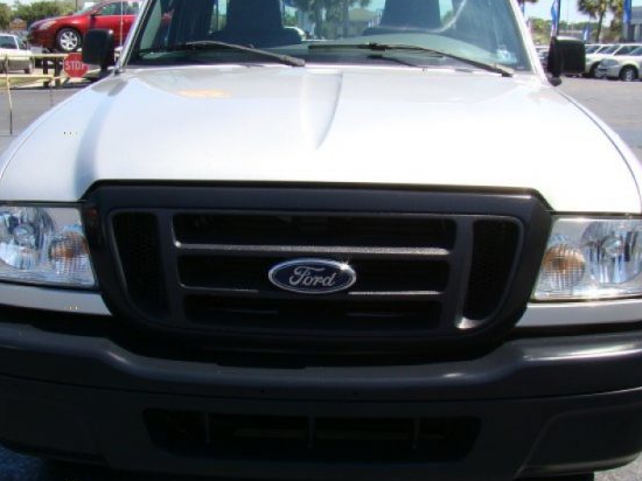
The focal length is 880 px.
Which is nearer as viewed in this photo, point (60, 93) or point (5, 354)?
point (5, 354)

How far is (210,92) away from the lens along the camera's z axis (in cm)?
288

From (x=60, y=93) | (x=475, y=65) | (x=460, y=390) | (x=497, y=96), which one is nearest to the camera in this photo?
(x=460, y=390)

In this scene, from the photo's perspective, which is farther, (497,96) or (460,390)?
(497,96)

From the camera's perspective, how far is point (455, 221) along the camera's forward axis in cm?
214

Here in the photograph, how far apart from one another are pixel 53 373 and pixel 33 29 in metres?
28.6

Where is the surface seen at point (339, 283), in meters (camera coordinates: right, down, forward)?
(0.04, 0.10, 2.16)

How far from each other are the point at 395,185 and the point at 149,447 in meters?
0.90

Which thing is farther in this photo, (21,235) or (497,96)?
(497,96)

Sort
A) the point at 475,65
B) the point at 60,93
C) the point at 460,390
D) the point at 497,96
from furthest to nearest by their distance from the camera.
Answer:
the point at 60,93 → the point at 475,65 → the point at 497,96 → the point at 460,390

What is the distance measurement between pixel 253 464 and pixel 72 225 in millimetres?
774

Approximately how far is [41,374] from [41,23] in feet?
92.2

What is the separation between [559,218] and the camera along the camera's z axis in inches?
88.7

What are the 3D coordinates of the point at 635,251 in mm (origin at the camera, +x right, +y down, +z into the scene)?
(825, 29, 2335)

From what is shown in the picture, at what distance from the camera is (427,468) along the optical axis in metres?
2.19

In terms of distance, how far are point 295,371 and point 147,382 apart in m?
0.36

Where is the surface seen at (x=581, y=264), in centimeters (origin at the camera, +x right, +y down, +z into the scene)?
(67, 6, 229)

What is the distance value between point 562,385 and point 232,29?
2294 millimetres

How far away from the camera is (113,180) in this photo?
2215 millimetres

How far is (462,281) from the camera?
2.17 meters

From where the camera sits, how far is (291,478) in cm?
218

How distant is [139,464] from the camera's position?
7.25 ft

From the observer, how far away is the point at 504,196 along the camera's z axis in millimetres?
2176
